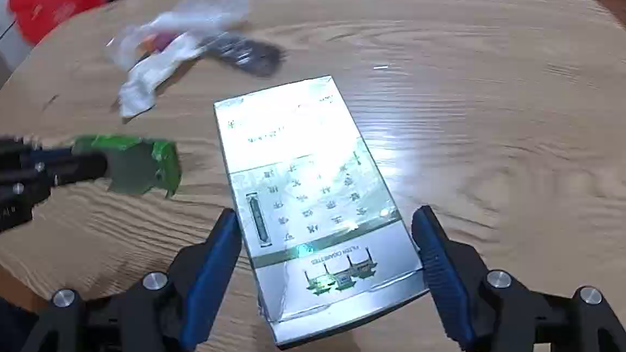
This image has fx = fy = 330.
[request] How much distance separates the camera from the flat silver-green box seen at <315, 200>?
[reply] about 11.8 cm
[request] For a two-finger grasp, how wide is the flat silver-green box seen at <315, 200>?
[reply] about 5.7 cm
